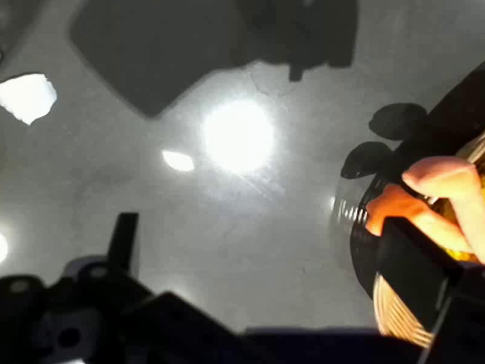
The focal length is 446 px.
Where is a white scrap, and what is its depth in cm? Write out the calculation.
Location: (26, 97)
Endpoints: (15, 77), (40, 118)
Apparent span = √((40 − 15)² + (118 − 77)²) = 48 px
Actual span ≈ 3.4 cm
Depth = focal length × actual span ÷ apparent span = 446 × 3.4 ÷ 48 = 31.6 cm
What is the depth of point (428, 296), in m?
0.131
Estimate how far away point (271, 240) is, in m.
0.351
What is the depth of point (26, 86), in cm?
32.7
